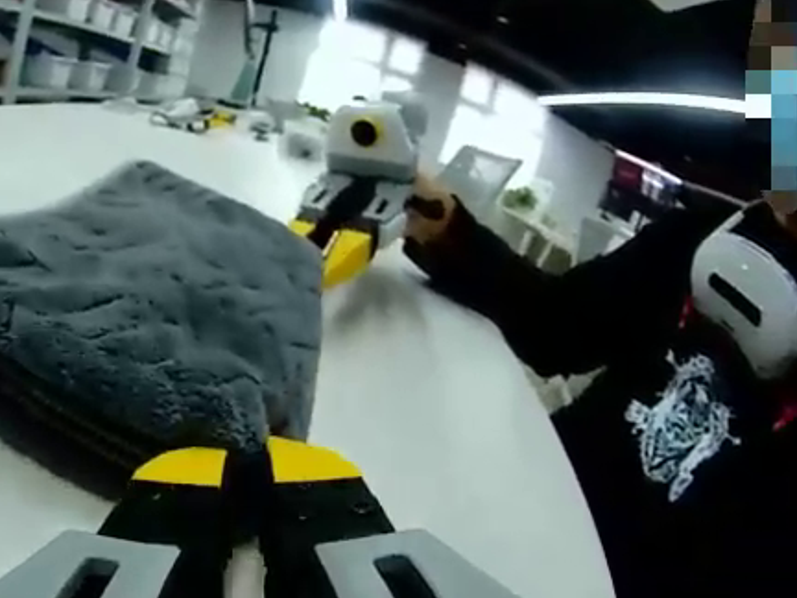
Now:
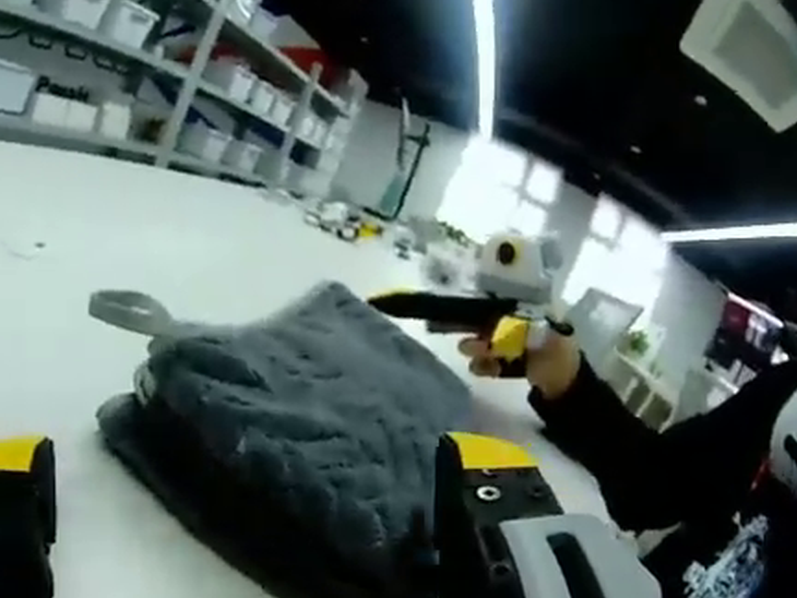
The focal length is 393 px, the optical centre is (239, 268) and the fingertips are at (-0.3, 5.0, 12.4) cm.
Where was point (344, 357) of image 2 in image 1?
[145, 226]
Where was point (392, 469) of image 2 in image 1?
[189, 328]
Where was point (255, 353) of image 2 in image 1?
[35, 235]
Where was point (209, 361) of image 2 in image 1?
out of view
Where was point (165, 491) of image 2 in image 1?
out of view
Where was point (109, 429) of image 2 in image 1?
out of view
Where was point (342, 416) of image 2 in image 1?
[130, 280]
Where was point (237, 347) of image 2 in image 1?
[13, 232]
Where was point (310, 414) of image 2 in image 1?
[89, 283]
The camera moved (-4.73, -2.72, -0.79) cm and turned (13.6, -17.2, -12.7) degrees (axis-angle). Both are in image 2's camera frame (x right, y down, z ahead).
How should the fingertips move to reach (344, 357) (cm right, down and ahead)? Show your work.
In image 1: (145, 226)
Lens distortion: too large to triangulate
Depth ≈ 19.4 cm
Right of the camera ≈ 5.4 cm
Down from the camera ≈ 4.6 cm
Offset = (right, down, depth) − fingertips = (5.4, 4.6, 19.4) − (-0.3, 5.0, 12.4) = (5.7, -0.4, 7.0) cm
Between the fingers? no
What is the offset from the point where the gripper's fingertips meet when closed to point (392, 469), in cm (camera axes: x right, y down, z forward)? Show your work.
In image 1: (189, 328)
Lens distortion: too large to triangulate
Depth ≈ 13.1 cm
Right of the camera ≈ 6.0 cm
Down from the camera ≈ 7.9 cm
Offset = (right, down, depth) − fingertips = (6.0, 7.9, 13.1) − (-0.3, 5.0, 12.4) = (6.3, 2.9, 0.7) cm
Between the fingers? no
